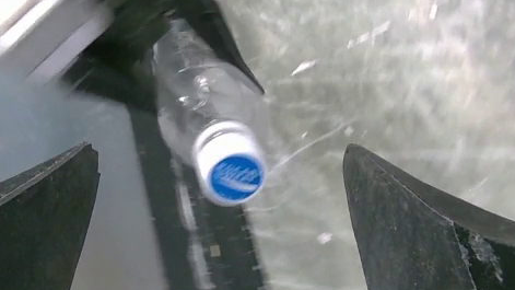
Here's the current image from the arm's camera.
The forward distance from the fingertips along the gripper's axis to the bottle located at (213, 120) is 1.7 in.
